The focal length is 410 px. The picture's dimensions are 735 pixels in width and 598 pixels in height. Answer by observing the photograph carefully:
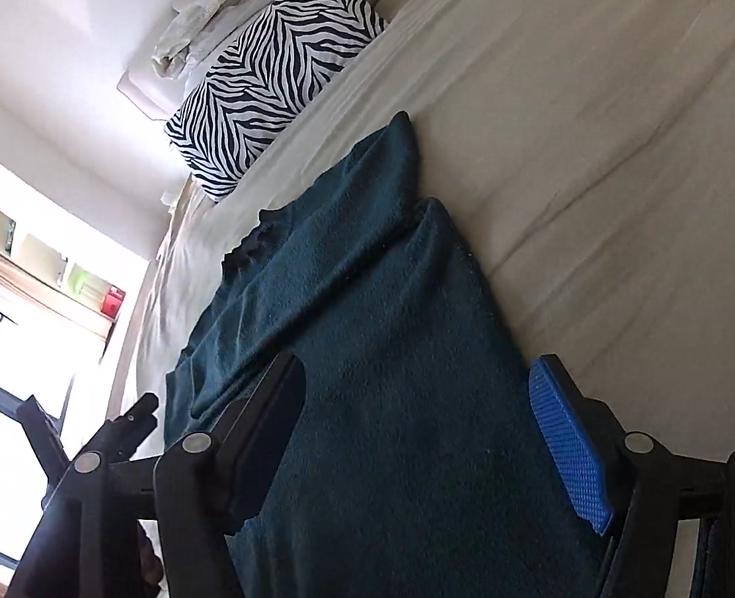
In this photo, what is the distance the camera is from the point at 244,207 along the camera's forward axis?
0.685 m

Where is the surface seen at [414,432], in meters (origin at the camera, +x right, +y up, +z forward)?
(0.023, -0.069, 0.201)

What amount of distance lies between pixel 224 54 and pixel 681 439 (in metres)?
1.013

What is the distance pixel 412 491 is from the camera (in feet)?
0.609

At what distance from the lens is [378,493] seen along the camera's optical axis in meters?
0.200

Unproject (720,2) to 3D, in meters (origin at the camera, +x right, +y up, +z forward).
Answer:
(0.220, 0.182, 0.128)

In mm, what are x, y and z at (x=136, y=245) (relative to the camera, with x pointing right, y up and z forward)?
(-1346, 269, 2073)

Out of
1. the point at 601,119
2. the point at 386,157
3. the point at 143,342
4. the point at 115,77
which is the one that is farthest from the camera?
the point at 115,77

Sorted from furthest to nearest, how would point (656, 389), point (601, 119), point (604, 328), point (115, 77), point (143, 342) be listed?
1. point (115, 77)
2. point (143, 342)
3. point (601, 119)
4. point (604, 328)
5. point (656, 389)

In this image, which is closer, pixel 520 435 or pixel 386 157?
pixel 520 435

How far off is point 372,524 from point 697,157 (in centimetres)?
24.6

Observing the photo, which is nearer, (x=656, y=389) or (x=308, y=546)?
(x=656, y=389)

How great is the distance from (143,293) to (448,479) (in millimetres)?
2092

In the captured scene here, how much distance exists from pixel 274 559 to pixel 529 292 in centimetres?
24.1

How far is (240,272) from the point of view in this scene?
0.515m

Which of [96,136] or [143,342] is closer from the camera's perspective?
[143,342]

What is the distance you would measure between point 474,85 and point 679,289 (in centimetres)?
25.8

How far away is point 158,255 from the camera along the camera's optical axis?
2.064 metres

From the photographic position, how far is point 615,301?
15.0cm

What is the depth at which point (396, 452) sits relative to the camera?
0.204 metres

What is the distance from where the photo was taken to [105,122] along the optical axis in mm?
1796

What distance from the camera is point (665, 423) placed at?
0.115 meters

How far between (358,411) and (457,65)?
328mm
